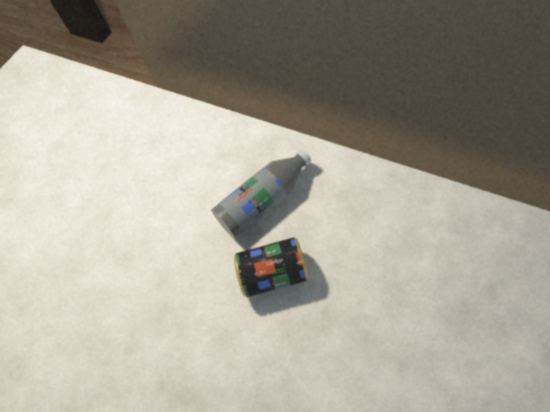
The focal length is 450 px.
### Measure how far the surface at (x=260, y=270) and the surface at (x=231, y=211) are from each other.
about 4.8 inches

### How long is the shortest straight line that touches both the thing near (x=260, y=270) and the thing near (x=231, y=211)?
about 1.4 inches

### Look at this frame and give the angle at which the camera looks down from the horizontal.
about 63 deg

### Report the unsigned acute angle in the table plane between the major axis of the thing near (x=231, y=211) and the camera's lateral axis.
about 41 deg

